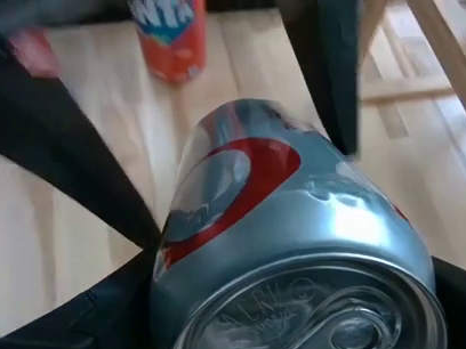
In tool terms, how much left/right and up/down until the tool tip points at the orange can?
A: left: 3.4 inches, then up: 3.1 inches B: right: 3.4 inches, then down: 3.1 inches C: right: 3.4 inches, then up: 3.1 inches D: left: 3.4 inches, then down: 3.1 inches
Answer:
A: left: 3.4 inches, then up: 3.1 inches
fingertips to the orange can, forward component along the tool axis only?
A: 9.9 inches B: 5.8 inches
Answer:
A: 9.9 inches
